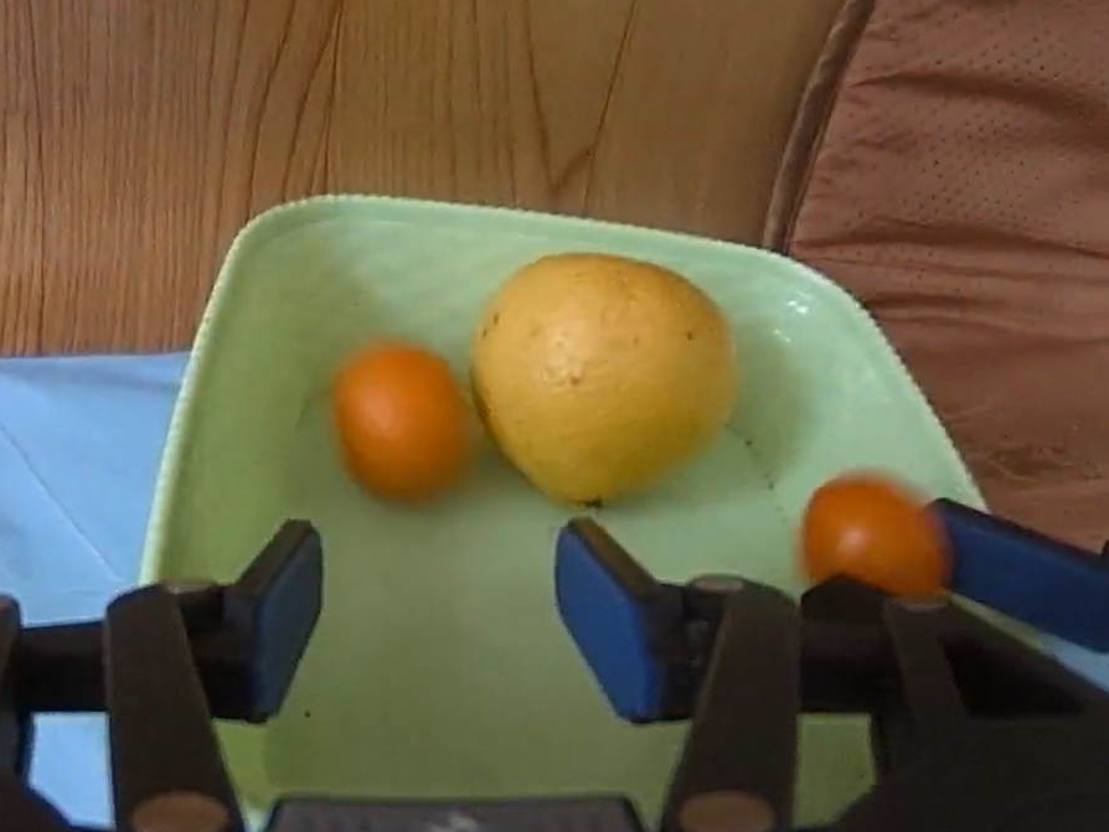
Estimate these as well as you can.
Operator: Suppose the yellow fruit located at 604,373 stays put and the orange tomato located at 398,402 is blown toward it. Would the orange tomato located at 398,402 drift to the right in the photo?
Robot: yes
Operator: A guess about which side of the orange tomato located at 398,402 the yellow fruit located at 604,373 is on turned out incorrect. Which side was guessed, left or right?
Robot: left
